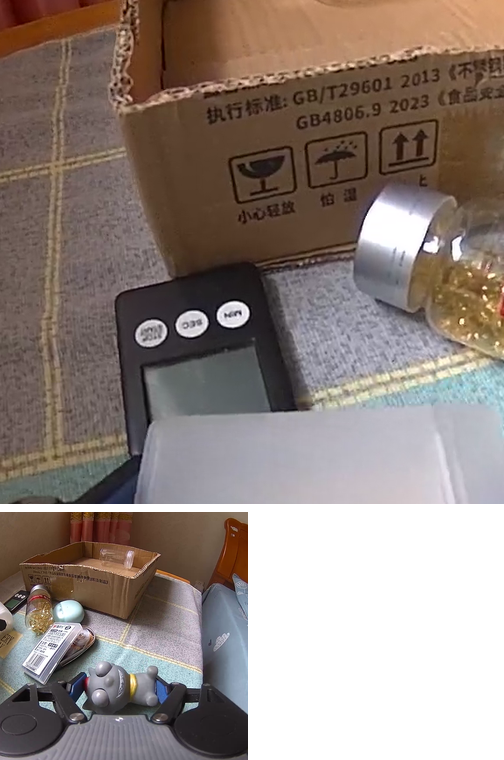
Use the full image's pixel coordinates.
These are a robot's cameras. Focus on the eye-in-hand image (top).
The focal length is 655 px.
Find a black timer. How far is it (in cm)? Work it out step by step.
Location: (201, 356)
Opposite edges: (122, 383), (281, 340)
Size in the image = √((281 - 122)² + (383 - 340)²) = 165 px
Physical size ≈ 5.4 cm
Distance from the camera = focal length × physical size / size in the image = 655 × 5.4 / 165 = 21.4 cm
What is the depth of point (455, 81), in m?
0.195
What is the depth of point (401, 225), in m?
0.197
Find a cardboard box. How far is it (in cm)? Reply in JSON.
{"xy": [428, 128], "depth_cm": 20.7}
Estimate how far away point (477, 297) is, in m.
0.192
